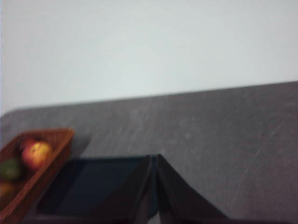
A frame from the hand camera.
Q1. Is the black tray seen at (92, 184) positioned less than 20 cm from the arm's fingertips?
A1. no

